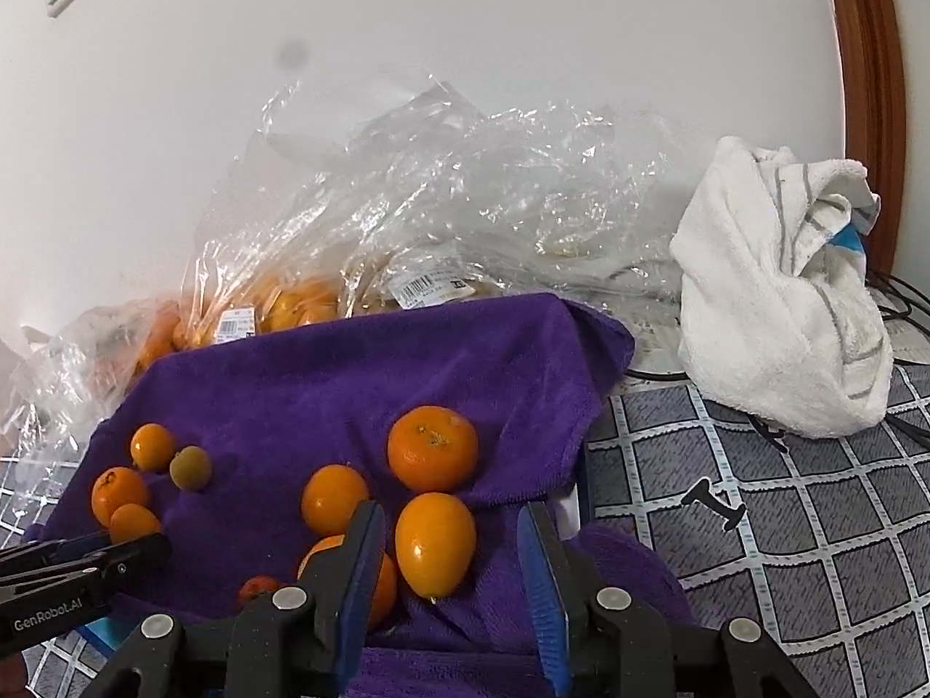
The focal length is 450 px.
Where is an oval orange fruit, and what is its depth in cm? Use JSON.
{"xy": [435, 543], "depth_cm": 15.9}
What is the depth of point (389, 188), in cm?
33.9
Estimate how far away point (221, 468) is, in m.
0.253
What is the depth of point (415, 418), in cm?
20.2
